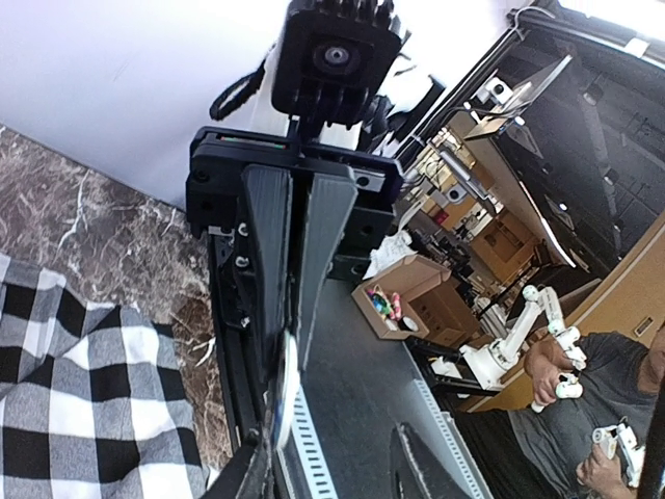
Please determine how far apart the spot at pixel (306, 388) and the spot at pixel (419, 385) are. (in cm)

~33.5 centimeters

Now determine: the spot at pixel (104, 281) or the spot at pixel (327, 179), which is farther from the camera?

the spot at pixel (104, 281)

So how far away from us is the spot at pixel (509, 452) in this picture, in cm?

~77.0 centimeters

